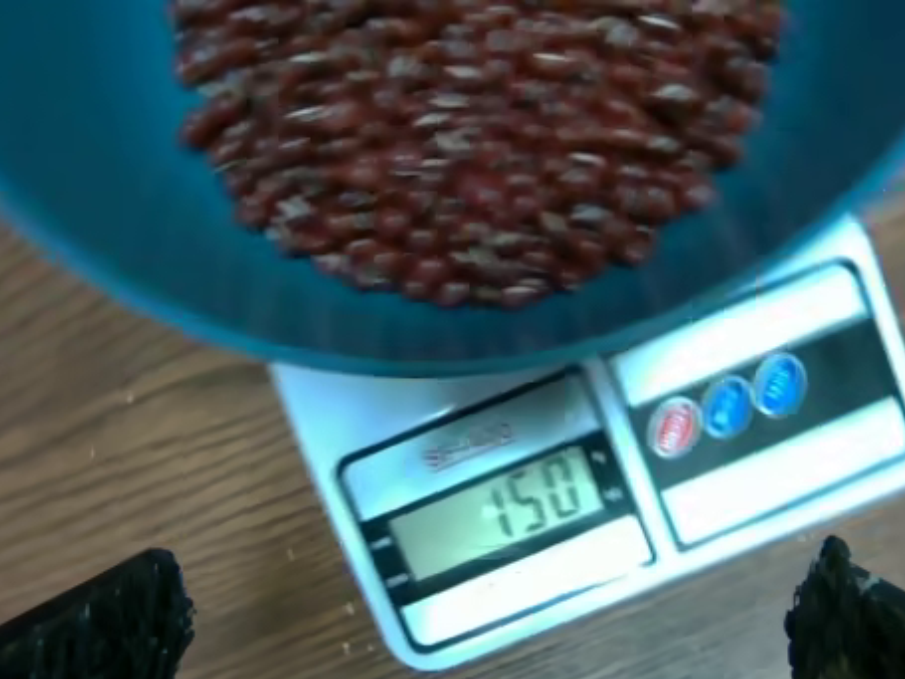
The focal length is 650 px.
The along-axis distance from the fingertips to the display near (512,504) works out to 0.06 meters.
